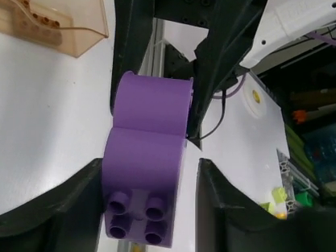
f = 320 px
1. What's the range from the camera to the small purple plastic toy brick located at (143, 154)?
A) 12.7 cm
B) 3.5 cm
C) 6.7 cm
A
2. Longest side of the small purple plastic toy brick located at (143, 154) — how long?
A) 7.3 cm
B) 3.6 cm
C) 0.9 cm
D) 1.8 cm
A
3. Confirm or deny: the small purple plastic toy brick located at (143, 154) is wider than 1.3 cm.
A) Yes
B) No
A
